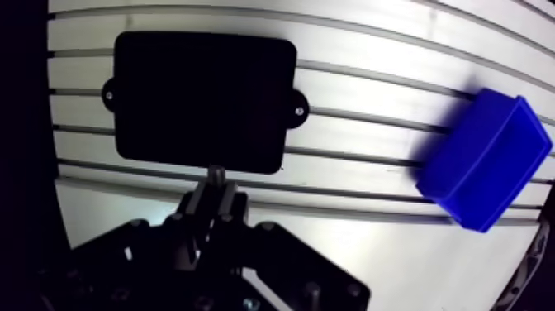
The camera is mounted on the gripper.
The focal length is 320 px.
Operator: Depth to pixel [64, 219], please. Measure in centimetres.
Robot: Close to 40.0 cm.
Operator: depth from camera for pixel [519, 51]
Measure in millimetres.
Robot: It's roughly 310 mm from the lens.
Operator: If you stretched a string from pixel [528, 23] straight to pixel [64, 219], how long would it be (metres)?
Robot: About 0.728 m.
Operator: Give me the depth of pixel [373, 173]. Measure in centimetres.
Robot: That's 38.2 cm.
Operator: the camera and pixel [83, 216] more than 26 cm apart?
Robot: yes
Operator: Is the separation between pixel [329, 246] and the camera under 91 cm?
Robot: yes
